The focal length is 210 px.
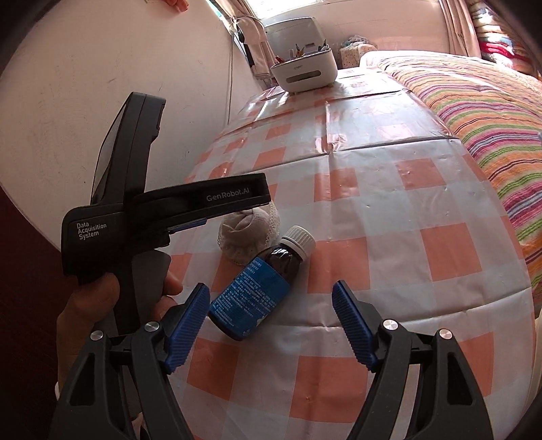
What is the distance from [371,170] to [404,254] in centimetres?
12.6

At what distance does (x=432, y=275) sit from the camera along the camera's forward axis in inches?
5.30

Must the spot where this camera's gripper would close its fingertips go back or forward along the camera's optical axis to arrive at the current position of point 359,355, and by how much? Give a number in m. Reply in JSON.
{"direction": "back", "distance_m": 0.056}

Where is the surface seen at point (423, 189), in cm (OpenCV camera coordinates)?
(17.2, -4.7, 18.6)

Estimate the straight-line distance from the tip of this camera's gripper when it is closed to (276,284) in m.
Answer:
0.033

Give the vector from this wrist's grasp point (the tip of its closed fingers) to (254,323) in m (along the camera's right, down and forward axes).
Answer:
(-0.015, 0.039, 0.028)

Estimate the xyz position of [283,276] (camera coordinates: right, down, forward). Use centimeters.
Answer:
(1.0, 3.7, 16.7)

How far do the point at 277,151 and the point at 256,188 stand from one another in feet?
0.878

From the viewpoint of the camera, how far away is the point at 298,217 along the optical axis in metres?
0.240

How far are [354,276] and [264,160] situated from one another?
268 millimetres

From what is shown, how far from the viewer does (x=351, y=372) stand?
0.120 meters

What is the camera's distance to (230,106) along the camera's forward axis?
0.957m

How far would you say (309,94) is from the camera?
0.522m

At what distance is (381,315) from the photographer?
0.138 metres

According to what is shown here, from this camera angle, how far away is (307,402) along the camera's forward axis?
0.117 metres

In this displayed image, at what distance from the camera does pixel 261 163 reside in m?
0.357

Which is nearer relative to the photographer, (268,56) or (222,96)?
(222,96)

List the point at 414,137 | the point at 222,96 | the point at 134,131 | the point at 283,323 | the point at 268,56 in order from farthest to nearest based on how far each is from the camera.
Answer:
the point at 268,56 > the point at 222,96 > the point at 414,137 > the point at 283,323 > the point at 134,131

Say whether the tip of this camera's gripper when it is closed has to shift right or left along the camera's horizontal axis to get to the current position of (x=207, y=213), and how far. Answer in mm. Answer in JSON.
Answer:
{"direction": "left", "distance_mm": 34}

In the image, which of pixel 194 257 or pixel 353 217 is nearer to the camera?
pixel 353 217

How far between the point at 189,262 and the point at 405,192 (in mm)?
289

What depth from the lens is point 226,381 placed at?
15.1 cm

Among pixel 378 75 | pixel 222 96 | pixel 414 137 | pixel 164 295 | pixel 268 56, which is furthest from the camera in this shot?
pixel 268 56

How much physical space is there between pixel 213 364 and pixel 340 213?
0.669ft

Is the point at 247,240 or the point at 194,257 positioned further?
the point at 194,257

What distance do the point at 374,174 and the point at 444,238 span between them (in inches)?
4.76

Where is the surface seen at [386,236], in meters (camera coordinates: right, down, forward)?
(0.111, 0.005, 0.178)
